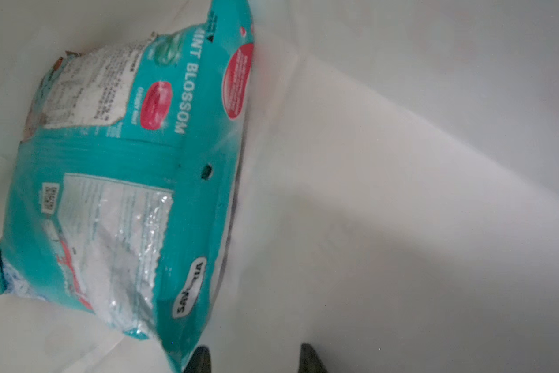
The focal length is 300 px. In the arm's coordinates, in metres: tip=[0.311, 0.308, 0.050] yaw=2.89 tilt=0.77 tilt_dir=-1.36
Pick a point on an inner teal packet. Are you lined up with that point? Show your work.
Inner teal packet: at (104, 189)
Spot straight below the gripper: (278, 334)
Gap right in the picture ≈ -0.049 m
Gap up in the picture ≈ 0.053 m
Picture right, in the arm's axes = (cos(yaw), sin(yaw)) = (cos(2.89), sin(2.89)) = (-0.969, 0.249)
Picture up, in the arm's axes = (-sin(yaw), cos(yaw)) = (-0.249, -0.969)
Move = gap right × picture right + gap up × picture up = -0.049 × (-0.969, 0.249) + 0.053 × (-0.249, -0.969) = (0.034, -0.064) m
Goal = tip + move = (0.311, 0.308) + (0.034, -0.064) = (0.345, 0.244) m
Distance to move = √(0.034² + (-0.064)²) = 0.072 m
Lined up (within 0.02 m)? 0.072 ≥ 0.02, so no
